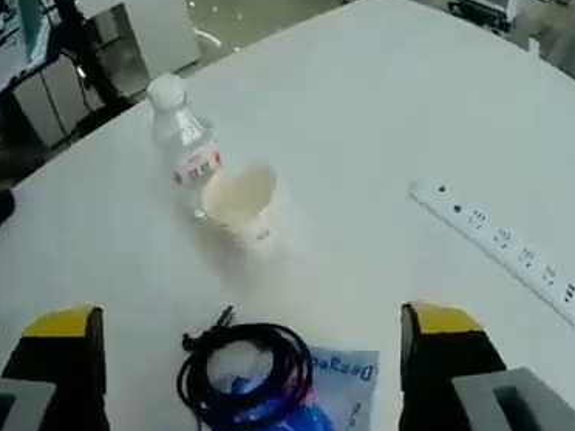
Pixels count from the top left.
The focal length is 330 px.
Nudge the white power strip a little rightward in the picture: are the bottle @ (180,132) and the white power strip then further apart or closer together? further apart
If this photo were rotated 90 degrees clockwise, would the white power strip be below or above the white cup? below
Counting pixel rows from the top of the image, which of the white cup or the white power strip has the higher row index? the white power strip
